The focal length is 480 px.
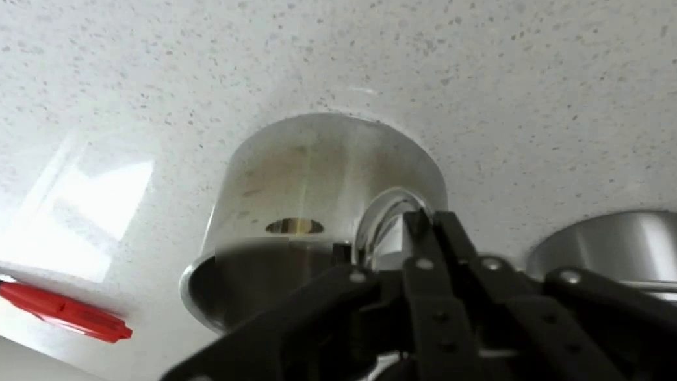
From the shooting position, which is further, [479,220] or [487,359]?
[479,220]

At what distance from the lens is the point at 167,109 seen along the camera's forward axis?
0.31m

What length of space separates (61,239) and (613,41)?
18.96 inches

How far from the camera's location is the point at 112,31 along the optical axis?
0.27 meters

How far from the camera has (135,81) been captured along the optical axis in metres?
0.30

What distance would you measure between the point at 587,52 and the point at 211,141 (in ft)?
0.79

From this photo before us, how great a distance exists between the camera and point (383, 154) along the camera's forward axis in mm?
292

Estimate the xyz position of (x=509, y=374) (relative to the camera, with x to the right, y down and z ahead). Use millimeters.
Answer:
(32, 35, 90)

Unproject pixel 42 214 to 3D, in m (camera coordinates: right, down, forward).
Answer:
(-0.267, 0.022, 0.432)

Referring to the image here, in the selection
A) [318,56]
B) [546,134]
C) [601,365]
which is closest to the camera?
[601,365]

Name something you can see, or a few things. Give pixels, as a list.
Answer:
- shiny spoon bowl (386, 235)

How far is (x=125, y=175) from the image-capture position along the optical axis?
37.3cm

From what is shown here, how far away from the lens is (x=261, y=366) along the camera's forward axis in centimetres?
9.0

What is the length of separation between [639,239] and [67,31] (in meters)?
0.40

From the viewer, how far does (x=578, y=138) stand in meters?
0.30

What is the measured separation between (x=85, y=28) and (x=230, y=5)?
0.09 metres

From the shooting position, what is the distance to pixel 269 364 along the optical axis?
9.0 cm

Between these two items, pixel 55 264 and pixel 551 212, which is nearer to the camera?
pixel 551 212
